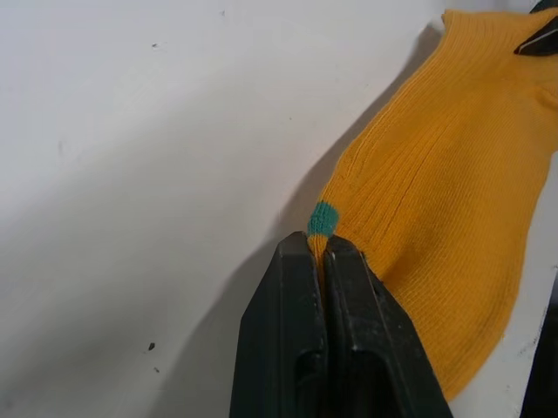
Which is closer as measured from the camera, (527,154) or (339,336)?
(339,336)

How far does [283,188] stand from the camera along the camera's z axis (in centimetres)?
10.8

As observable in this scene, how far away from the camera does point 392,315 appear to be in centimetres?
6.5

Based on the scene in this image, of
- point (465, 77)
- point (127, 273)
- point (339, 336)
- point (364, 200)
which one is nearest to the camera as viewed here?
point (339, 336)

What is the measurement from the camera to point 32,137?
9.1 centimetres

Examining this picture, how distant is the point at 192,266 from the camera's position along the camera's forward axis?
91 mm

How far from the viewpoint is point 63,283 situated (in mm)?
79

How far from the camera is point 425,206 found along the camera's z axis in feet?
0.366

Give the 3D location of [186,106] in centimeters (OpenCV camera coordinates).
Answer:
(-3.0, -3.2, 11.1)

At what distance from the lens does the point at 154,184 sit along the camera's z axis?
9.7cm

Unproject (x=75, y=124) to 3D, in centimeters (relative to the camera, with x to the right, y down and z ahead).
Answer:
(-5.7, -2.3, 9.6)

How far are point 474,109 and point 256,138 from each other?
0.098 meters

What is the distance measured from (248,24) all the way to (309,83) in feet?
0.112

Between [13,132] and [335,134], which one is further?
[335,134]

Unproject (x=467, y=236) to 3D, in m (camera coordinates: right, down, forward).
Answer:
(0.059, 0.009, 0.107)

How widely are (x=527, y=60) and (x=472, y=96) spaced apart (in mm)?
52

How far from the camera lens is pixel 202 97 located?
0.375 feet

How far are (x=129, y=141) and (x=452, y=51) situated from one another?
0.437ft

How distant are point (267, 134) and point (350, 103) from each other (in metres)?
0.041

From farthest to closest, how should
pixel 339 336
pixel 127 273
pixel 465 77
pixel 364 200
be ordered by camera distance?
1. pixel 465 77
2. pixel 364 200
3. pixel 127 273
4. pixel 339 336

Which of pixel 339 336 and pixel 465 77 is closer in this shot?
pixel 339 336

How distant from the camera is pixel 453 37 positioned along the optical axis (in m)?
0.149
